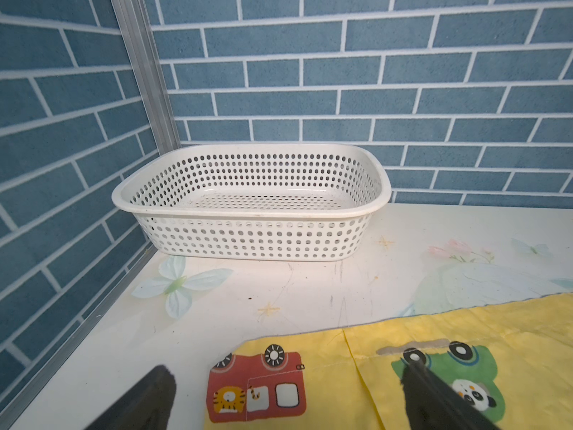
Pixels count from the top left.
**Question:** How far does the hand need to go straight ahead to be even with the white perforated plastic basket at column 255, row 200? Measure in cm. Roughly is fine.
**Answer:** 35 centimetres

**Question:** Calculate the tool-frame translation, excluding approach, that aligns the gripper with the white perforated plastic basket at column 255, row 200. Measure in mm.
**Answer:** 60 millimetres left; 71 millimetres down

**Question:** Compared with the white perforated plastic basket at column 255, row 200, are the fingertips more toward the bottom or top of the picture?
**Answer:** bottom

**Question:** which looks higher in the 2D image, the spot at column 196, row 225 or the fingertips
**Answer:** the spot at column 196, row 225

